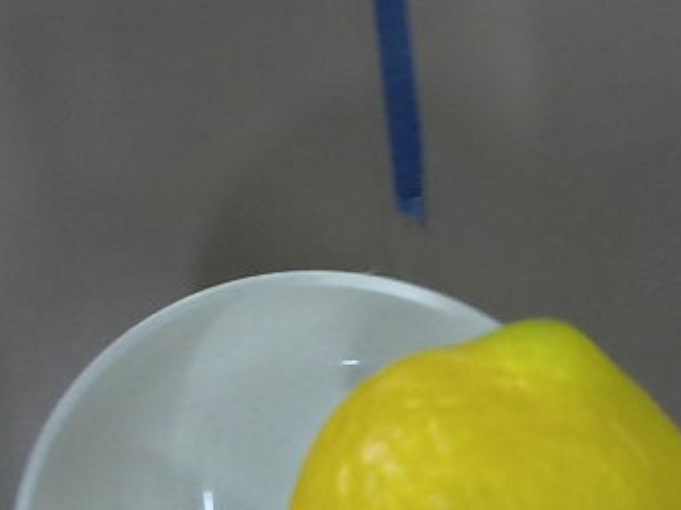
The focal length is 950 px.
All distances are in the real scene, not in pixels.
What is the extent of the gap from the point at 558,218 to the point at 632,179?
0.024 metres

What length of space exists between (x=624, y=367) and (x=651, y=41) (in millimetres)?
97

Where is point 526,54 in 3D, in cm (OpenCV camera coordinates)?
(5.4, -5.9, 27.5)

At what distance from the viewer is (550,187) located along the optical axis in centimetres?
27.9

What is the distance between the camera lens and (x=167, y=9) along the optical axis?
0.947 feet

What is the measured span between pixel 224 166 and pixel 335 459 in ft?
0.551

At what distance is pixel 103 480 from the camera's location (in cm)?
26.1

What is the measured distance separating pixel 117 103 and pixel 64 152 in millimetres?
23

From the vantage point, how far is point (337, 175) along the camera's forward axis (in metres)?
0.288

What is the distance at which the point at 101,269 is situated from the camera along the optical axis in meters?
0.302

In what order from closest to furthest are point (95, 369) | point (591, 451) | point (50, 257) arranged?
point (591, 451)
point (95, 369)
point (50, 257)

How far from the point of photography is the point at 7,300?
308 mm

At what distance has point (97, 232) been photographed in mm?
301

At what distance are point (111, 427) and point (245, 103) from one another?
0.101 meters

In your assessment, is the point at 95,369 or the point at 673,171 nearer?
the point at 95,369

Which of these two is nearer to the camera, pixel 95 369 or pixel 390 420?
pixel 390 420

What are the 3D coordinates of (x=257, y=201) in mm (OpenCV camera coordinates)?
(-25, -16, 292)

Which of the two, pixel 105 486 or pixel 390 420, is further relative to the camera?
pixel 105 486

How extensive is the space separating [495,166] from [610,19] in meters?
0.054

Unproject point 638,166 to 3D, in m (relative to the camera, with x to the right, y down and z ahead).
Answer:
(0.088, -0.026, 0.274)

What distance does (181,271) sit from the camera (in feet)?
0.979

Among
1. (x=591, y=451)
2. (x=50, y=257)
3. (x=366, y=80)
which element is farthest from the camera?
(x=50, y=257)

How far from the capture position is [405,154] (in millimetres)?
284
